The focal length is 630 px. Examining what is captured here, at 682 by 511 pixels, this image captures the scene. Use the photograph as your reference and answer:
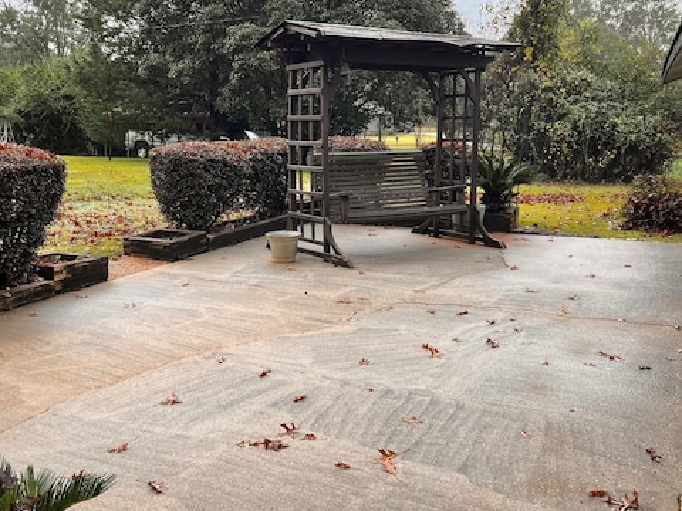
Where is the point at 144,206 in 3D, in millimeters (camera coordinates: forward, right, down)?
(12160, -3873, -964)

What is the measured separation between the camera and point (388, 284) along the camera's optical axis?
21.1 feet

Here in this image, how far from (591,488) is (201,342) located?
9.11 ft

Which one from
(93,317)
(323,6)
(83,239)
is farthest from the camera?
(323,6)

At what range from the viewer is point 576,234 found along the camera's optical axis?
958cm

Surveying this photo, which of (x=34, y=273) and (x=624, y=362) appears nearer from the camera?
(x=624, y=362)

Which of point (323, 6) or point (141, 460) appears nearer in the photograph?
point (141, 460)

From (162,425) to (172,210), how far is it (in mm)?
5079

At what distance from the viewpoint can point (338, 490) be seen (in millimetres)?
2679

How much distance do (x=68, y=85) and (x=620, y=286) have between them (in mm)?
24804

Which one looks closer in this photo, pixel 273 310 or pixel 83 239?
pixel 273 310

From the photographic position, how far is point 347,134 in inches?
893

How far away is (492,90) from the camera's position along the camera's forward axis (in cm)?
1750

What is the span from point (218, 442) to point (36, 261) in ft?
12.3

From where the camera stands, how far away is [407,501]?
261cm

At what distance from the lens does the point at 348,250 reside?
324 inches

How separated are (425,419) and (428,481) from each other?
63cm

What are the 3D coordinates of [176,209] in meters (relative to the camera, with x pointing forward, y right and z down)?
(7.91, -2.10, -0.59)

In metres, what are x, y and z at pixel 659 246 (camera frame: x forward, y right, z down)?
(8.55, 4.19, -0.12)

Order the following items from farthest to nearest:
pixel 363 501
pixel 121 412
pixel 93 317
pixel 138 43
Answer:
pixel 138 43 → pixel 93 317 → pixel 121 412 → pixel 363 501

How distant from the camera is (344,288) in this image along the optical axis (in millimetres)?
6217

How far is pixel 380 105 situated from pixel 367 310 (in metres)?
17.9

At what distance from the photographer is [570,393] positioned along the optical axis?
375 cm
